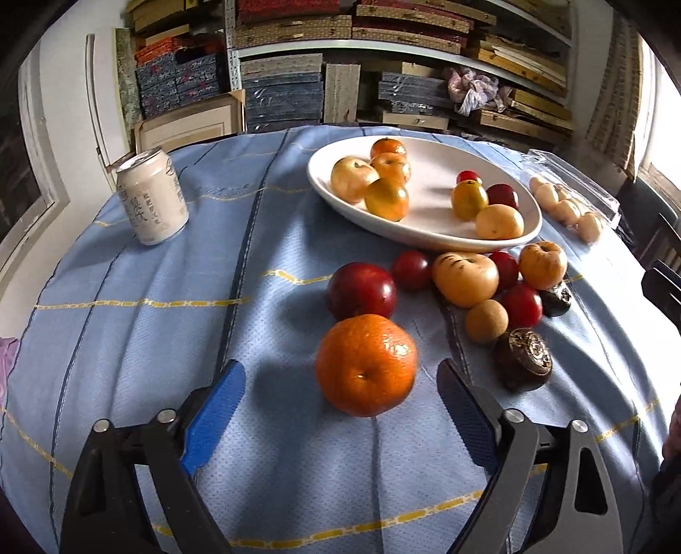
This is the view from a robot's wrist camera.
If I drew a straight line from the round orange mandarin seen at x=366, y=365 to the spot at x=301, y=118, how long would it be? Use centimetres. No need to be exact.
I get 135 centimetres.

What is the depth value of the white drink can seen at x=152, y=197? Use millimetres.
Roughly 185 millimetres.

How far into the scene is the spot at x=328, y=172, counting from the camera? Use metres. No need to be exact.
Approximately 0.26 metres.

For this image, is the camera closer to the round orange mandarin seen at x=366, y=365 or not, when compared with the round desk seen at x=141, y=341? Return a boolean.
true

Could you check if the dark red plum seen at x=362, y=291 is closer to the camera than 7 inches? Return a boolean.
true

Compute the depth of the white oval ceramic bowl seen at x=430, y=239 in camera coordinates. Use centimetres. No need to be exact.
Its depth is about 17 centimetres.

